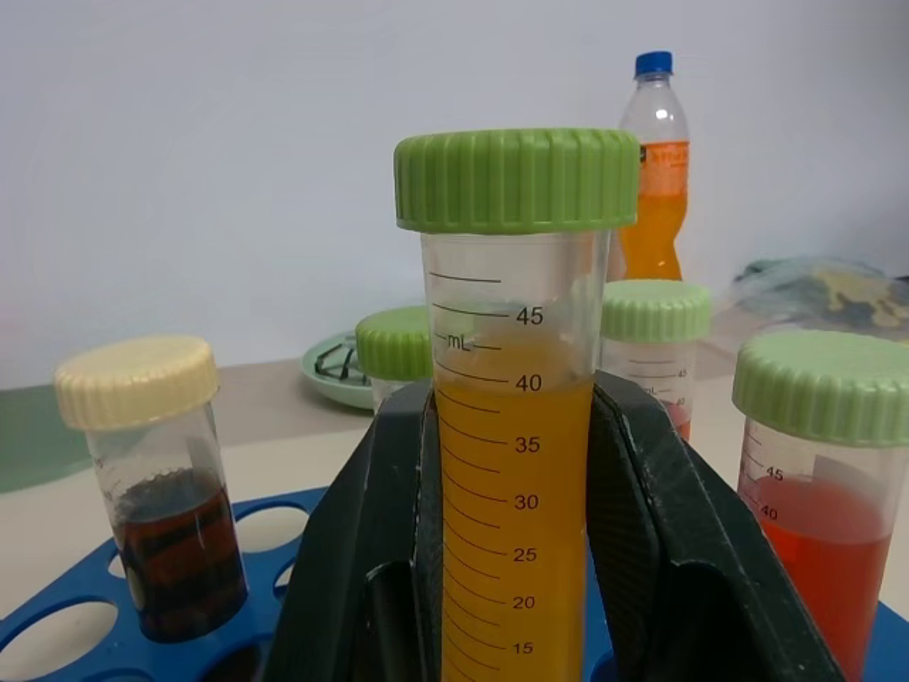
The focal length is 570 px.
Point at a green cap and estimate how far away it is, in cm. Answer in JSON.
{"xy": [537, 181], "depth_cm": 6.9}
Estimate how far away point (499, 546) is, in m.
0.09
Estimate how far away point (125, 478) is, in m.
0.13
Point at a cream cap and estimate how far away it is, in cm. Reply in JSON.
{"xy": [137, 382], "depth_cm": 12.8}
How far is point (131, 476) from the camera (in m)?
0.14
